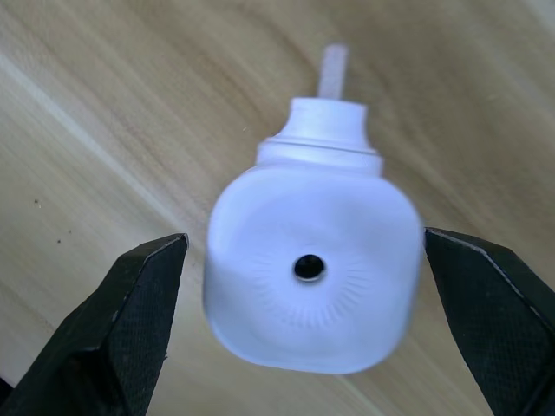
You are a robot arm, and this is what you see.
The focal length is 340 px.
Point column 99, row 61 and the white heater at column 312, row 269 differ in depth, and the closer of them is the white heater at column 312, row 269.
Relative to the camera, point column 409, row 134 sits at a depth of 11.9cm.
In this photo, of point column 311, row 215 and point column 463, row 212, the more distant one is point column 463, row 212.
Point column 536, row 127 appears at a camera distance of 11.8cm.
The camera is separated from point column 106, row 140 by 12.9cm.
Point column 240, row 21 sits 11.8cm from the camera.
